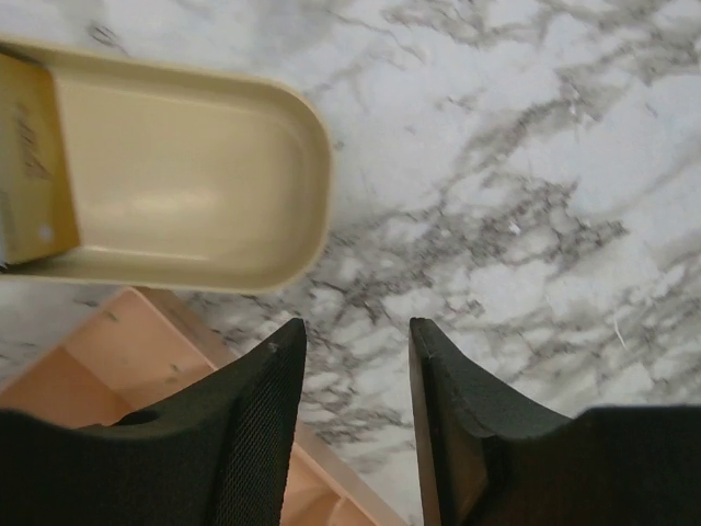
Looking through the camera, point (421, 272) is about thirty centimetres away.
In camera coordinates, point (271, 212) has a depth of twenty-seven centimetres.
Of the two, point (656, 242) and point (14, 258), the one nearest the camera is point (14, 258).
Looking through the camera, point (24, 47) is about twenty-one centimetres away.
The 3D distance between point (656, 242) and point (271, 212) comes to twenty-seven centimetres.
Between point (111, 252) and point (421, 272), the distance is eighteen centimetres.
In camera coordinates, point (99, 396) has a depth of twenty-six centimetres.
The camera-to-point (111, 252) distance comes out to twenty-six centimetres.
